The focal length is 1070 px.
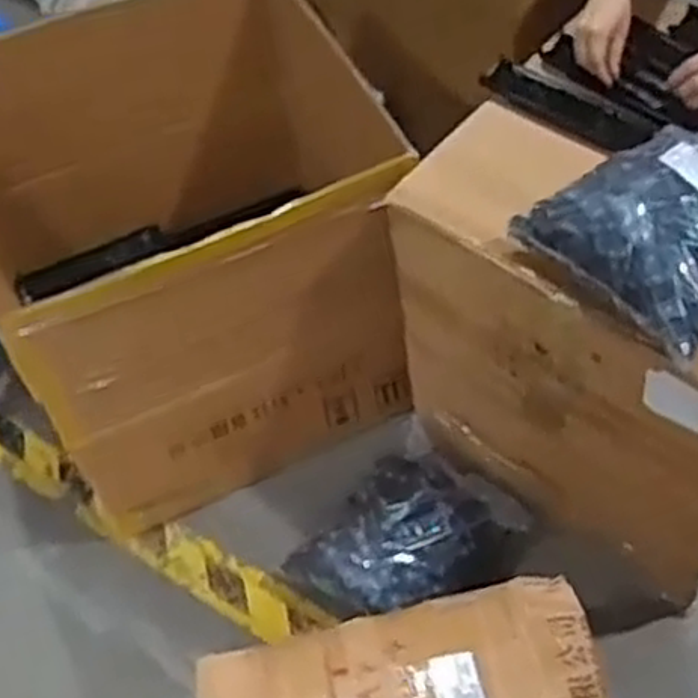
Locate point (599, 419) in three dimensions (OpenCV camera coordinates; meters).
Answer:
(0.306, 0.087, 1.280)

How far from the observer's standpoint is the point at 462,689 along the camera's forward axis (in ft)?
3.934

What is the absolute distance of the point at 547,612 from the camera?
1262 millimetres

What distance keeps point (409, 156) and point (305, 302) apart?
258 mm

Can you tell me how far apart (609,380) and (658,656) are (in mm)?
494

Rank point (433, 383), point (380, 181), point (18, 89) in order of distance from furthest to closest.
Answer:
point (18, 89)
point (433, 383)
point (380, 181)

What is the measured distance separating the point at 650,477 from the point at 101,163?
3.419 ft

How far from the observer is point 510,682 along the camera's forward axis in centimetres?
120.5

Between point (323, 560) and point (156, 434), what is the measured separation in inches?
11.76

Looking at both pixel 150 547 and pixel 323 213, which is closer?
pixel 323 213

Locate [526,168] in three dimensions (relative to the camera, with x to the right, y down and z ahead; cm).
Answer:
(21.9, -22.1, 130.3)

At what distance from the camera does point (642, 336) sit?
1112 mm

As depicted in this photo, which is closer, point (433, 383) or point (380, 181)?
point (380, 181)

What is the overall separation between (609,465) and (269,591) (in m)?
0.548

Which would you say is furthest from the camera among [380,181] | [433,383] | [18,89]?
[18,89]

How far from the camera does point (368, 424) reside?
1719 mm

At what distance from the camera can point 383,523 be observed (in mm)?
1488

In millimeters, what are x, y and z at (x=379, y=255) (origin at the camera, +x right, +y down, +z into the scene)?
(43, -126, 1464)

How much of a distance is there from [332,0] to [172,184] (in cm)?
41.7

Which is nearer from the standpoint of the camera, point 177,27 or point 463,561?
point 463,561

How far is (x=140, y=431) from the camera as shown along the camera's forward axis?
1541mm

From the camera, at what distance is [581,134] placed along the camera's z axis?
1.323m

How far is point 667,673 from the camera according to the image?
4.763 feet
